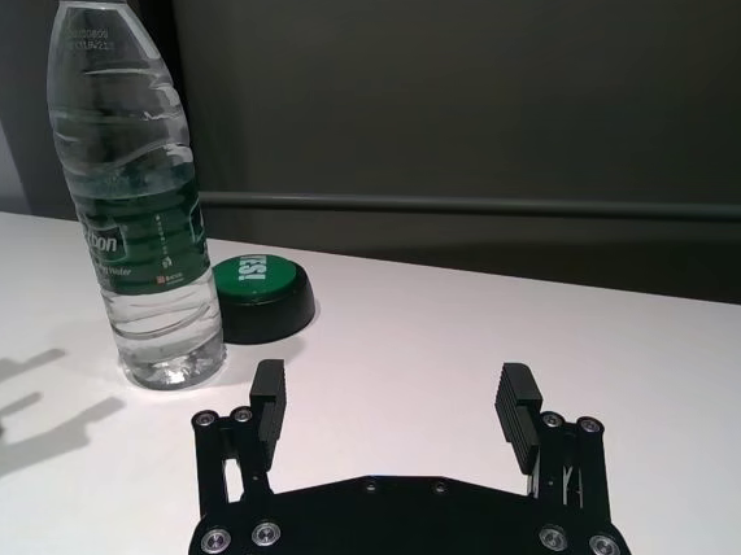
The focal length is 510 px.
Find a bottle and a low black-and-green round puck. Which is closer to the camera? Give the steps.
Bottle: pixel (117, 118), depth ~ 23.0 cm
Low black-and-green round puck: pixel (265, 291), depth ~ 34.5 cm
Depths: 23.0 < 34.5
Closer to the camera: bottle
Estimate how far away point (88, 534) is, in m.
0.224
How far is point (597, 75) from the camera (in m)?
0.757
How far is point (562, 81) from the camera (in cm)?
76.7
